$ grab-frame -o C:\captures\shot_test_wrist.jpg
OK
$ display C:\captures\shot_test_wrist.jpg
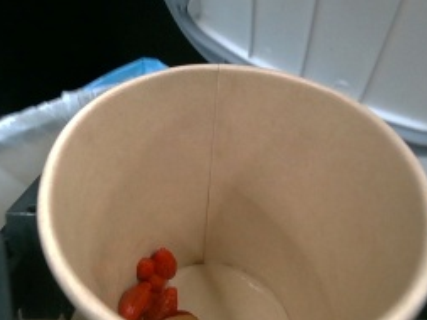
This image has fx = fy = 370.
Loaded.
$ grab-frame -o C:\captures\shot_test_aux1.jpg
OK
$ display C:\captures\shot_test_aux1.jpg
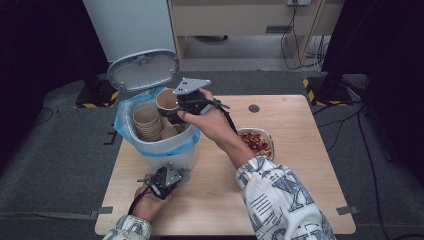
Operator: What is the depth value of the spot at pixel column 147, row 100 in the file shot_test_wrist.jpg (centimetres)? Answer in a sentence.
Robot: The z-distance from the camera to the spot at pixel column 147, row 100 in the file shot_test_wrist.jpg is 9.4 centimeters.
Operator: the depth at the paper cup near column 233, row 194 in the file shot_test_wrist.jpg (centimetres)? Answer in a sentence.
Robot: The distance from the camera to the paper cup near column 233, row 194 in the file shot_test_wrist.jpg is 13.4 centimeters.
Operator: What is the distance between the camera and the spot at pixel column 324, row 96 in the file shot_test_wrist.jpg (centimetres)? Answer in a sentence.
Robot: The spot at pixel column 324, row 96 in the file shot_test_wrist.jpg lies at roughly 9.3 centimeters from the camera.
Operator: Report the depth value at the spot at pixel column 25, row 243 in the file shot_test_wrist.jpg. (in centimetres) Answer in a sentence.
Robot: The camera sees the spot at pixel column 25, row 243 in the file shot_test_wrist.jpg at a depth of 7.1 centimeters.
